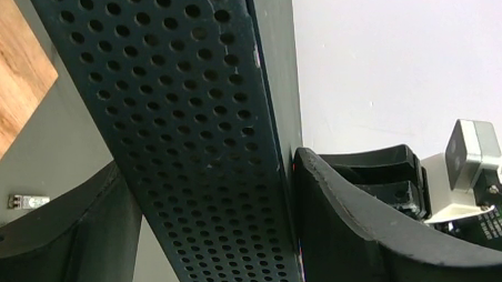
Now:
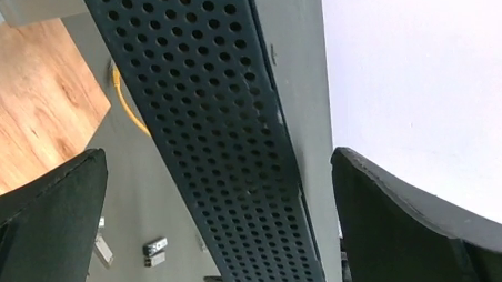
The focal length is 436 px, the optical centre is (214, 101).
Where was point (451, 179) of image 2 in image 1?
hidden
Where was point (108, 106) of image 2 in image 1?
[55, 75]
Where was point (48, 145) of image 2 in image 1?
out of view
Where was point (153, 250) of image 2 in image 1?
hidden
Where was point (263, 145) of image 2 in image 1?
[232, 100]
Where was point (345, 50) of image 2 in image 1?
[309, 27]
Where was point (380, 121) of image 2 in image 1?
[341, 100]
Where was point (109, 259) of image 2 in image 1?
hidden
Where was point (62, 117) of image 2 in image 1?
[0, 85]
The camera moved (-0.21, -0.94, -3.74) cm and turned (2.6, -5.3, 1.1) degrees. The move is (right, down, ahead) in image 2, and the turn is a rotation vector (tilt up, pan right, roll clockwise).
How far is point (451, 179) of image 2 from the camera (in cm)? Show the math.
Match in image 1: hidden, so can't triangulate
Depth by eye ≈ 84.4 cm
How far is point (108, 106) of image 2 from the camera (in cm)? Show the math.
Match in image 1: (55, 75)
Lens distortion: small
Without the rotation = (55, 75) rotated by (-2.6, 5.3, -1.1) degrees = (99, 98)
Shift in x = 99 - 108 = -9 px, too small to triangulate
Depth by eye ≈ 57.3 cm
